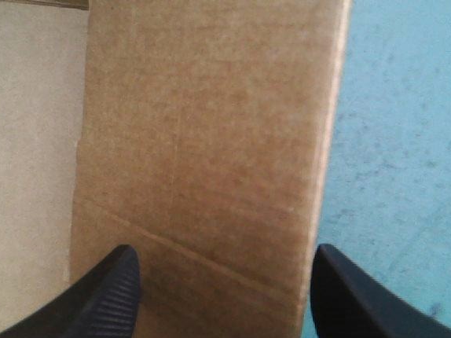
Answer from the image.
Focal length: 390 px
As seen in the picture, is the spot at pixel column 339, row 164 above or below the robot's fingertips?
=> Above
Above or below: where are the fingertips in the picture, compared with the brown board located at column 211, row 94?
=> Below
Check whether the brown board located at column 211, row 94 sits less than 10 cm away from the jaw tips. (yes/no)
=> Yes
